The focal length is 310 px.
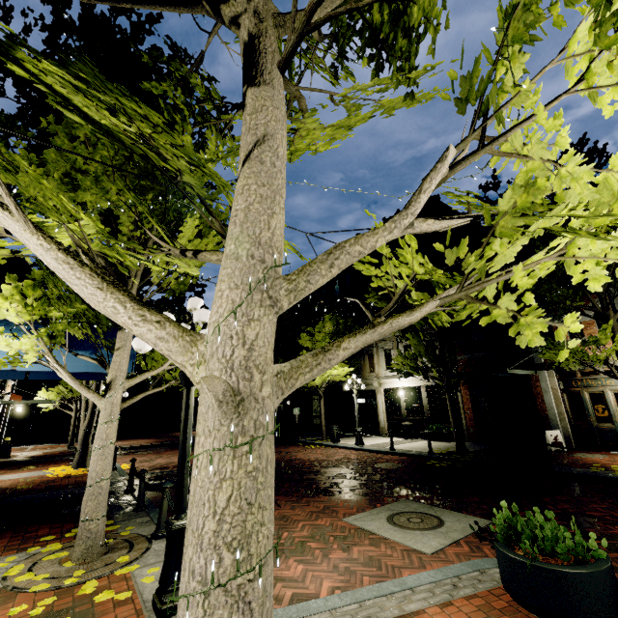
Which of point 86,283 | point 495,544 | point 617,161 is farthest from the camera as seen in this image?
point 495,544

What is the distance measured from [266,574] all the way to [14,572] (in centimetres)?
594

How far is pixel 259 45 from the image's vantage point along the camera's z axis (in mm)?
1859

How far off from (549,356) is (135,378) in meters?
11.7

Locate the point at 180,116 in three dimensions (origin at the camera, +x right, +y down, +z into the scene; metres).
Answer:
(-1.70, -2.54, 4.07)

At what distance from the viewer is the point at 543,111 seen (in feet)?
4.98

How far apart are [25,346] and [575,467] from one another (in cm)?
1379

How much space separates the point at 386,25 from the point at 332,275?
2244 mm

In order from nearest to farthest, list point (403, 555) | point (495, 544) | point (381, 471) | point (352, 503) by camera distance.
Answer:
1. point (495, 544)
2. point (403, 555)
3. point (352, 503)
4. point (381, 471)

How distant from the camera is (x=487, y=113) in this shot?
1479 millimetres

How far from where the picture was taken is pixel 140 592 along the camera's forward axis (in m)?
3.80

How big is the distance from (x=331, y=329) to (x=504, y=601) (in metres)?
16.1

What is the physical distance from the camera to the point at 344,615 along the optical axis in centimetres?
323

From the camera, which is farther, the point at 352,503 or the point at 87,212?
the point at 352,503

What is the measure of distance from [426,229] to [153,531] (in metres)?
7.05

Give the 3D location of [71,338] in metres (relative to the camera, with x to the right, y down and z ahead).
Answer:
(-5.01, 0.62, 6.53)

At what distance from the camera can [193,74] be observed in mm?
4746

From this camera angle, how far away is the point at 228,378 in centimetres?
118

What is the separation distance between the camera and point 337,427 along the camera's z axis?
707 inches

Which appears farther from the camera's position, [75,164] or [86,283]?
[75,164]

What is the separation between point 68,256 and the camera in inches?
47.7

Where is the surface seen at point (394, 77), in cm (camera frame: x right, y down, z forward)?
(74, -201, 268)

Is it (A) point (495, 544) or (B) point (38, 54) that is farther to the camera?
(A) point (495, 544)
